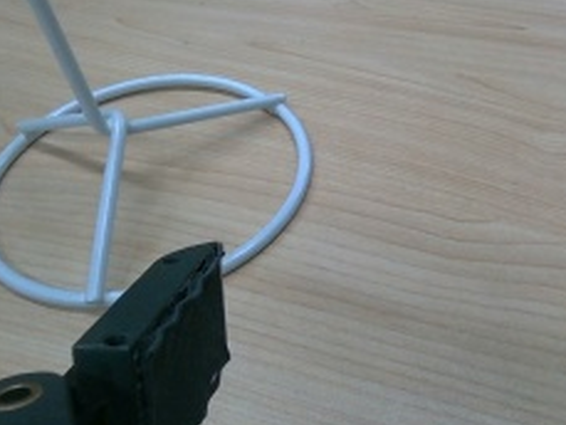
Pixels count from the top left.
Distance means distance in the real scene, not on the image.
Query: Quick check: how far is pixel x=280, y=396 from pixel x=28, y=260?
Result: They're about 11.1 centimeters apart.
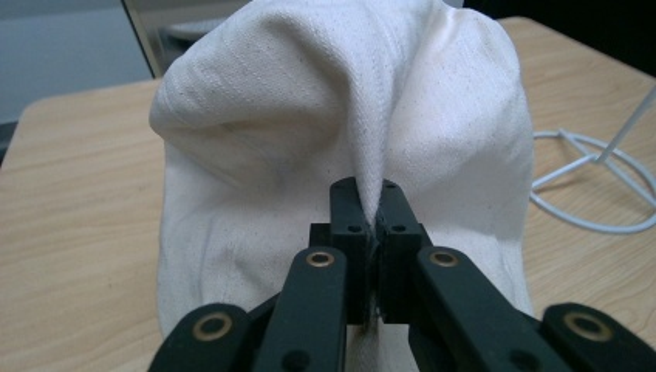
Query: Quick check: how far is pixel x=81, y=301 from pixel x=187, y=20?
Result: They're about 136.9 centimeters apart.
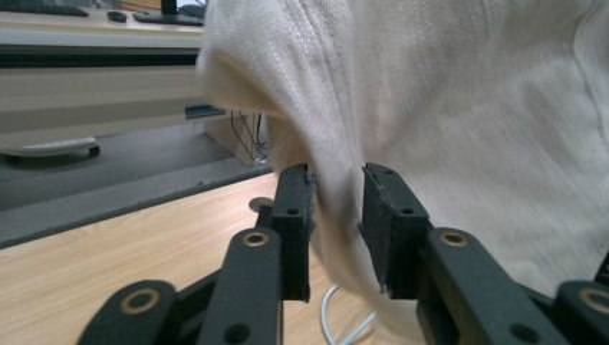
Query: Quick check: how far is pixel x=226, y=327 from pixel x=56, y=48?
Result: They're about 125.9 centimeters apart.
